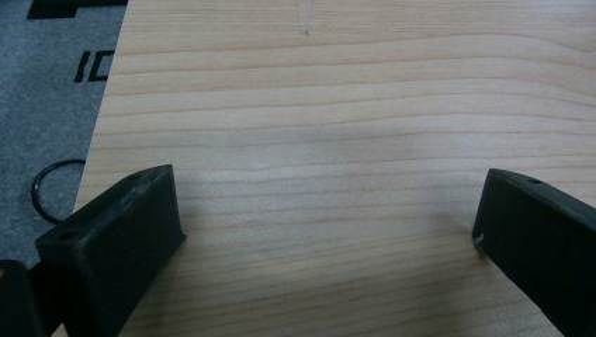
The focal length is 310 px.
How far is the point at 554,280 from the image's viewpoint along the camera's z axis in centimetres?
6.4

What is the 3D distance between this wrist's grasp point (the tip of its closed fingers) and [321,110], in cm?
3.0

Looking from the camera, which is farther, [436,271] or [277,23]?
[277,23]

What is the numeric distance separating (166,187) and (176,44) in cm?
8.1

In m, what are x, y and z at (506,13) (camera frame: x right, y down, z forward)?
(0.096, -0.072, 0.140)

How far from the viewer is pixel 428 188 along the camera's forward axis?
10.5 cm

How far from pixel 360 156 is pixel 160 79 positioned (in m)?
0.09

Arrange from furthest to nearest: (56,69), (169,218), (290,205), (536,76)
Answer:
(56,69), (536,76), (290,205), (169,218)

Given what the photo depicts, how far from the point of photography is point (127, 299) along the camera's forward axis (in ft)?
0.21

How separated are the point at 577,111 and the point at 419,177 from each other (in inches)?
2.84

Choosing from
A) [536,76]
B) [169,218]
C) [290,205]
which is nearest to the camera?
[169,218]

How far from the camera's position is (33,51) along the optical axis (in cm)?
84.4

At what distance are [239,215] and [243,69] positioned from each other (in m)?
0.06

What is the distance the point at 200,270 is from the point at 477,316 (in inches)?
3.28

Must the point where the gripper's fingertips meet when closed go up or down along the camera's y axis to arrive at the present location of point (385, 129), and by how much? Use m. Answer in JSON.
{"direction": "up", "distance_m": 0.022}

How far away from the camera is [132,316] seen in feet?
0.29

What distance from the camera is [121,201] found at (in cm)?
6.4

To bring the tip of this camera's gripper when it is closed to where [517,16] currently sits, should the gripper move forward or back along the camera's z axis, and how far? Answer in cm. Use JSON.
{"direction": "forward", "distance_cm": 2.6}

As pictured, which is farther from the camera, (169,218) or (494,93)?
(494,93)

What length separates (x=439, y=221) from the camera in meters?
0.10

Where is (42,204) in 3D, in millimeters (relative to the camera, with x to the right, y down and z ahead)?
(-565, 78, 670)

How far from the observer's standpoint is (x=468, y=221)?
0.10 metres

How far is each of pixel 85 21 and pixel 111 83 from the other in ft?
3.38

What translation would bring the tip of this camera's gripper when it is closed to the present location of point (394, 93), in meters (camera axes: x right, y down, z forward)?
(0.029, -0.037, 0.007)

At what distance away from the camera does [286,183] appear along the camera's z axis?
10.5 centimetres

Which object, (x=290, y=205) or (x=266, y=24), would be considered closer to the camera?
(x=290, y=205)

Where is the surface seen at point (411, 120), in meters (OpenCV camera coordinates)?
(0.043, -0.019, 0.116)
